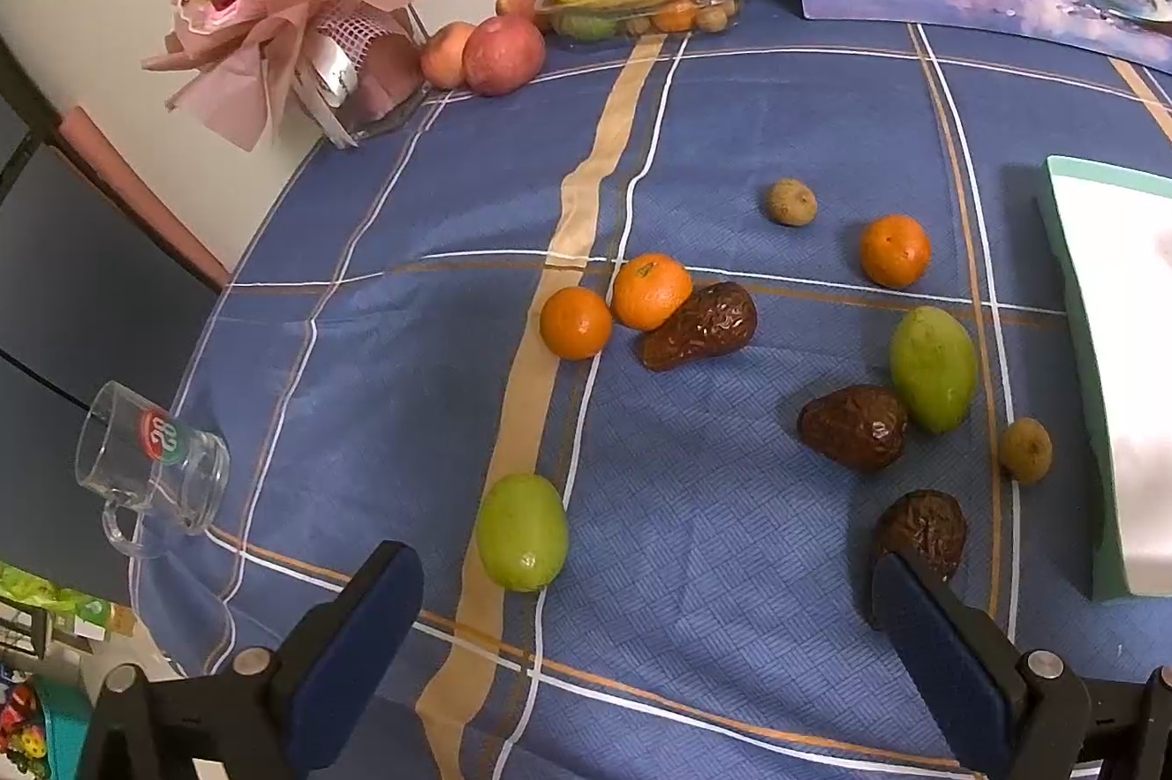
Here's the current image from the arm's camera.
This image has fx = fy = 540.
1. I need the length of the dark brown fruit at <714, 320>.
5 centimetres
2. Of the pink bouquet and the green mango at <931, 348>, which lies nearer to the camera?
The green mango
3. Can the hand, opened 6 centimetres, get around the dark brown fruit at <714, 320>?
Yes
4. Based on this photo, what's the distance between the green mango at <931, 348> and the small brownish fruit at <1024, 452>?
6 centimetres
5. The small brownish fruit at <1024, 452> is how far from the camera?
18 centimetres
